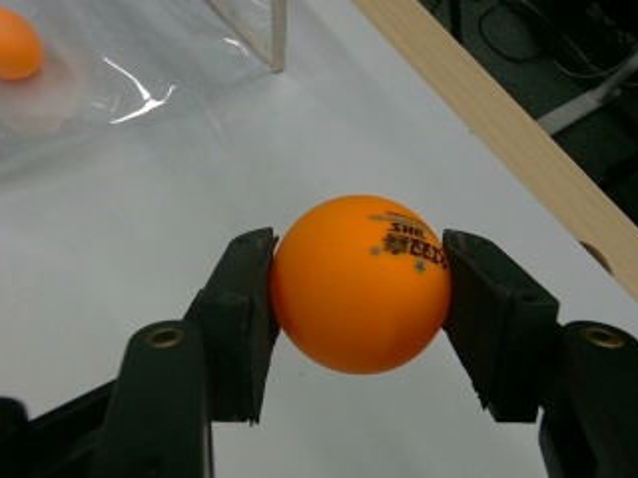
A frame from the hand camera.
The spot at (595, 70) is how far from the camera? Measure in m. Tell me briefly.

Its depth is about 1.461 m.

does the spot at (146, 130) sit closer to the lens than the spot at (581, 208) does
True or false?

True.

Which is more close to camera, the spot at (120, 327) or the spot at (220, 204)? Tell me briefly.

Looks like the spot at (120, 327).

Looking at this photo, what's the depth of the spot at (26, 255)? Measure in m. Tell me briefly.

Around 0.234 m.

Estimate the camera's range to the spot at (457, 389). Measure in m. Tell me briefly.

Around 0.260 m.

Checking: how far is the spot at (220, 204) from the spot at (26, 255)? Measure in m. Tell me briefly.

About 0.109 m apart.

